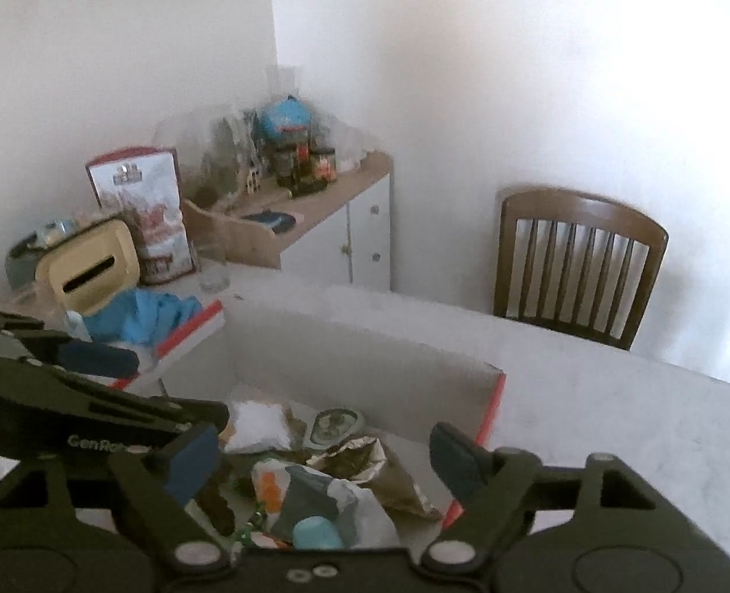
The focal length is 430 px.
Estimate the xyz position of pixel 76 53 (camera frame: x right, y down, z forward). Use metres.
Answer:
(-0.514, -0.466, 0.566)

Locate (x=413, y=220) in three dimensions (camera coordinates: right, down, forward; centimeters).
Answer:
(14.3, -22.2, 123.8)

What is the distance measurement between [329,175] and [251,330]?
0.689 metres

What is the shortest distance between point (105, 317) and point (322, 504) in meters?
0.435

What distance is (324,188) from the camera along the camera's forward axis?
98.1cm

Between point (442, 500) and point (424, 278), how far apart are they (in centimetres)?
102.1

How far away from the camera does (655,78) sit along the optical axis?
77.5cm

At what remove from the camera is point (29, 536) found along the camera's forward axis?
0.044 meters

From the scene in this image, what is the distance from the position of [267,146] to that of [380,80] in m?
0.356

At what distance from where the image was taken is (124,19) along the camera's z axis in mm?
636

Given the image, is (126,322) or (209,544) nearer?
(209,544)

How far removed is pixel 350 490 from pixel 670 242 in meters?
1.132

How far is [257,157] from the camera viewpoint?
991 millimetres

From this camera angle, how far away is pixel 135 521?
0.195 feet

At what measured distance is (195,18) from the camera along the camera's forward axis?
2.647ft

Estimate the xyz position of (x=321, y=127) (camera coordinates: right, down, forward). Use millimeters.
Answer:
(-111, -466, 1118)

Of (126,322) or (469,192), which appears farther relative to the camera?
(469,192)

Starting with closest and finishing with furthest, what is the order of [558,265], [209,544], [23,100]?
[209,544] → [23,100] → [558,265]

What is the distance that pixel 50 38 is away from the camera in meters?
0.504

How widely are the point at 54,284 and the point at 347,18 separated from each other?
986mm

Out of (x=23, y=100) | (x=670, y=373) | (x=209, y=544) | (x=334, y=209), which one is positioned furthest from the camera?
(x=334, y=209)

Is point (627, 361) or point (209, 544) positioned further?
point (627, 361)

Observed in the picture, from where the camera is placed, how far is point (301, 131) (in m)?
1.069
